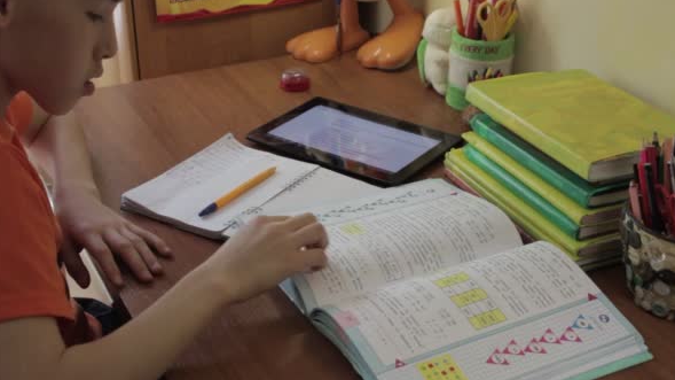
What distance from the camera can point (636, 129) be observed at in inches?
35.3

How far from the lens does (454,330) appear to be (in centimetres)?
73

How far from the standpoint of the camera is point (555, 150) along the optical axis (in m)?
0.86

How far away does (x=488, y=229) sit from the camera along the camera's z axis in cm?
88

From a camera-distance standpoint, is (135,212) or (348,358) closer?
(348,358)

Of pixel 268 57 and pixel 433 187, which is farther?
pixel 268 57

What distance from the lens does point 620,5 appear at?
3.37ft

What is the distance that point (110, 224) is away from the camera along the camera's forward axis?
910 mm

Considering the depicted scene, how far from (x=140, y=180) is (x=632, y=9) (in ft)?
2.17

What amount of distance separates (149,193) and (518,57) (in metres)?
0.59

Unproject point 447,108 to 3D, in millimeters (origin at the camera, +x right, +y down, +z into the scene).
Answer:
(167, -124, 1220)

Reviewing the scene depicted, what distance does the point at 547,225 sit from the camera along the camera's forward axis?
2.88 feet

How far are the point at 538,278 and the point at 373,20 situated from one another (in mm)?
833

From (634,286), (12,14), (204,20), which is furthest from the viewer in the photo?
(204,20)

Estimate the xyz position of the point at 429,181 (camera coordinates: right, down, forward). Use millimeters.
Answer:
(114, -10, 998)

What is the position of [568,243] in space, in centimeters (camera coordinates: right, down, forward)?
(24, 6, 85)

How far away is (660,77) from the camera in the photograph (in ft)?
3.26

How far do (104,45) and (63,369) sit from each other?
1.01 ft

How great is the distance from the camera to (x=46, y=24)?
0.70 metres

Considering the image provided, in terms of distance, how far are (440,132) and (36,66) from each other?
0.58 metres

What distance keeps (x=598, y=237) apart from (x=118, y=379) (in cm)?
51

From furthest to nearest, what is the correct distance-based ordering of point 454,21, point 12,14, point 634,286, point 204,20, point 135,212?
1. point 204,20
2. point 454,21
3. point 135,212
4. point 634,286
5. point 12,14

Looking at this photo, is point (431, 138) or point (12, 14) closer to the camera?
point (12, 14)
